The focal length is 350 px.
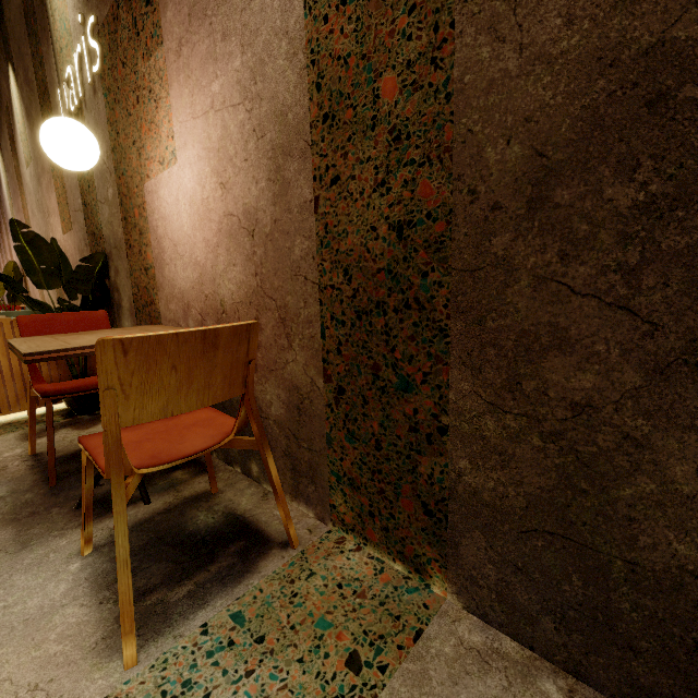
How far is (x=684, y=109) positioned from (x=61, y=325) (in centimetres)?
286

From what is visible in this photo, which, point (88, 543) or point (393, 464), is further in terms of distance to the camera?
point (88, 543)

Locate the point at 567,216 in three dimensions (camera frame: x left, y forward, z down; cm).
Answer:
(-44, 71, -27)

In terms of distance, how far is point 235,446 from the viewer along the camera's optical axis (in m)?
1.26

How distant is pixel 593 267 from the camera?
0.69m

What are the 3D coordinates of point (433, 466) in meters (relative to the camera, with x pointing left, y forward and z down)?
(-0.25, 1.02, 0.34)

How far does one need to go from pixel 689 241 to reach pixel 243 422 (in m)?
1.26

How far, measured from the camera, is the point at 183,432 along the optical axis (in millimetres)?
1256

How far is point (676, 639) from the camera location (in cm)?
70

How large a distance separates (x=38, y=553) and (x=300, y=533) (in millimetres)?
988

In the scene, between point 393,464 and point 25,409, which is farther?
point 25,409

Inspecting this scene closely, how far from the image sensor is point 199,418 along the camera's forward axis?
53.9 inches

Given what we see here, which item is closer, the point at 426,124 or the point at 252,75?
the point at 426,124

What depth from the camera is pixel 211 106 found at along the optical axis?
1.50 meters

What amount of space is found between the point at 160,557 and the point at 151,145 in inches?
81.4

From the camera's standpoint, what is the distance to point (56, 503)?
1.64 m

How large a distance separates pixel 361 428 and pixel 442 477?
1.02 ft

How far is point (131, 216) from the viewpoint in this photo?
7.64 ft

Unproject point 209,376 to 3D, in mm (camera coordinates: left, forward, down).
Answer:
(419, 1052, 84)

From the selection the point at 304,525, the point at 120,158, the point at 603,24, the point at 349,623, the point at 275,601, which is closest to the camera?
the point at 603,24

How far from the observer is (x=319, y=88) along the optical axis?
3.57 feet

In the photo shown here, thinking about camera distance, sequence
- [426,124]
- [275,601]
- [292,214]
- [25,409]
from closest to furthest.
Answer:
[426,124]
[275,601]
[292,214]
[25,409]

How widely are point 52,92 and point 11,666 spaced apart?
4251 mm
